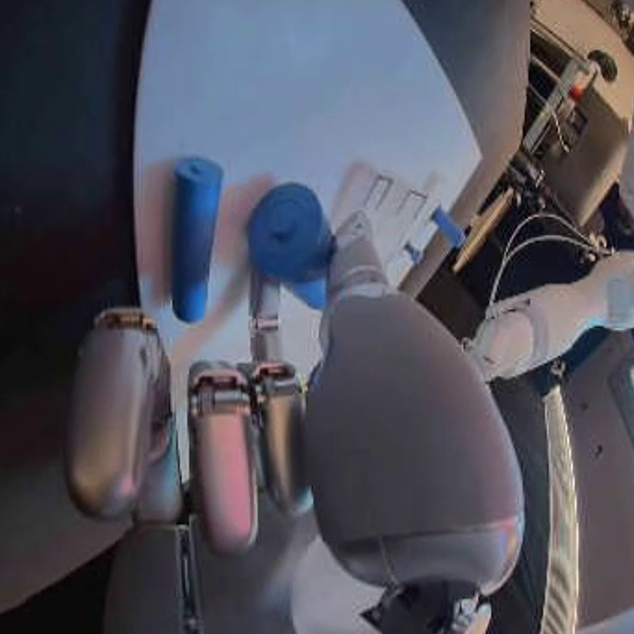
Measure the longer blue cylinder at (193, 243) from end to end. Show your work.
Real span ≈ 5.0 cm
Opposite edges: (188, 323), (200, 158)
Span in pixels = √((200 - 188)² + (323 - 158)²) = 165 px
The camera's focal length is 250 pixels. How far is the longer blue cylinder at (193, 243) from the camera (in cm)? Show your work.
Distance = focal length × real span / span in pixels = 250 × 5.0 / 165 = 7.6 cm
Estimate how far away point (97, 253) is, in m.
0.07
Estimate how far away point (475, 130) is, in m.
0.20
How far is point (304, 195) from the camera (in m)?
0.10
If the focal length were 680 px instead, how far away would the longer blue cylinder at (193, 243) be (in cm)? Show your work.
Distance = focal length × real span / span in pixels = 680 × 5.0 / 165 = 20.6 cm
